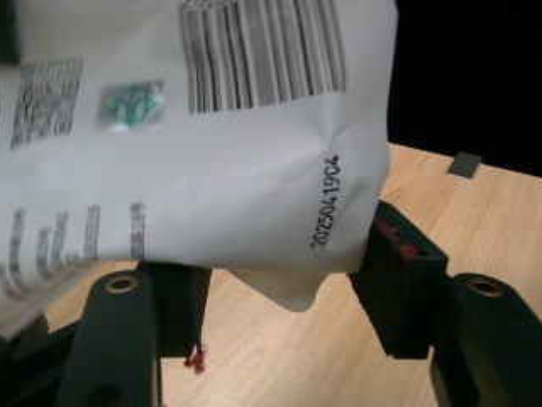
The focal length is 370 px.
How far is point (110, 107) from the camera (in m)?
0.06
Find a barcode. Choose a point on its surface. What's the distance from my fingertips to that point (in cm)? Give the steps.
Where the fingertips would meet: pixel (275, 228), depth ≈ 11.4 cm
Barcode: pixel (263, 44), depth ≈ 5.9 cm
Forward = object depth - fingertip depth = 5.9 - 11.4 = -5.5 cm
Right of the fingertips ≈ -0.6 cm
Down from the fingertips ≈ -3.3 cm
Distance = √(forward² + right² + down²) = √((-5.5)² + (-0.6)² + (-3.3)²) = 6.4 cm
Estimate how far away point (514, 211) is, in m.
0.28
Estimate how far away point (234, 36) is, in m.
0.06
